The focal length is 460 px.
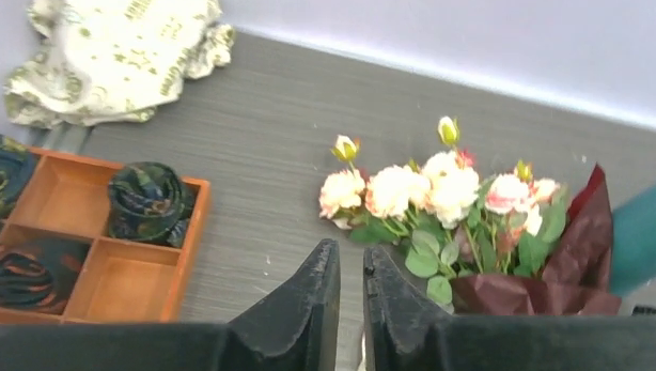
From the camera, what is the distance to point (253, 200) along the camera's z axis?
1.891ft

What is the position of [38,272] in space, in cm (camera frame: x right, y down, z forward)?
(-25.5, 7.7, 42.0)

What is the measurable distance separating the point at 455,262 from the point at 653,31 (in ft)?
1.609

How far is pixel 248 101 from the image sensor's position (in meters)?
0.660

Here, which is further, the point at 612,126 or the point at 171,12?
the point at 612,126

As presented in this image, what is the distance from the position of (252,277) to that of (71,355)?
1.650 feet

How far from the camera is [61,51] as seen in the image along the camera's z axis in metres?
0.562

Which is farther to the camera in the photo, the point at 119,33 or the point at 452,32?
the point at 452,32

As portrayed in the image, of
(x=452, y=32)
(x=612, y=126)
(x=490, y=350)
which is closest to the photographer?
(x=490, y=350)

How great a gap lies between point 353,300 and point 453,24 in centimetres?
44.7

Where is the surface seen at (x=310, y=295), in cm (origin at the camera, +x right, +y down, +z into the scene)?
(-0.4, 2.3, 9.7)

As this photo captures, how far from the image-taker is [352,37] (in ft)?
2.438

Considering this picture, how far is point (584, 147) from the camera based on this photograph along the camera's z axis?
73.3cm

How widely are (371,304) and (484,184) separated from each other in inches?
19.17

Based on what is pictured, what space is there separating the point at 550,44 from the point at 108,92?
635mm

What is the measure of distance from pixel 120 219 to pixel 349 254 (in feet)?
0.834

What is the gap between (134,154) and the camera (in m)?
0.584

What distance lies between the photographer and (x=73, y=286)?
0.437 meters

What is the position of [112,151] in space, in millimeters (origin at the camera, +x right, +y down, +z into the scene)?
(-262, -42, 582)

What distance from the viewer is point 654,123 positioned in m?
0.794

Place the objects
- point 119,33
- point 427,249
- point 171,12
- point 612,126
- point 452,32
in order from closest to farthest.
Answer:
point 427,249 < point 119,33 < point 171,12 < point 452,32 < point 612,126

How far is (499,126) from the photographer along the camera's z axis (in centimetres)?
72.3

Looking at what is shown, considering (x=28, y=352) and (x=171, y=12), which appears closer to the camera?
(x=28, y=352)
